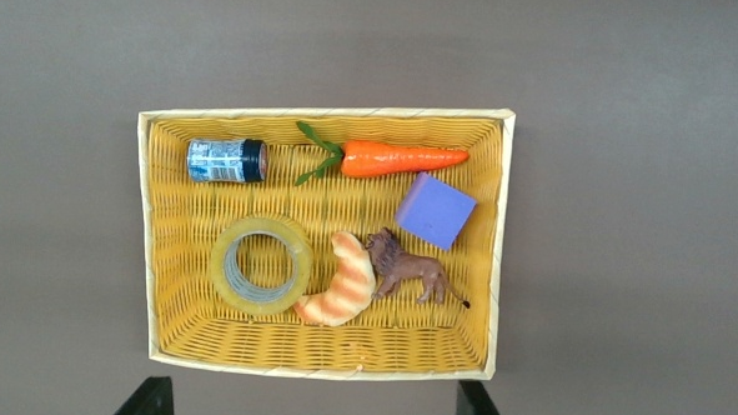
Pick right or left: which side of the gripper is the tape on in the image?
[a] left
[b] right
[a] left
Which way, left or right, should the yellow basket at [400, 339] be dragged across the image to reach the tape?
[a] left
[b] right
[a] left
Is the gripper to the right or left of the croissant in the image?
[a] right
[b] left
[b] left
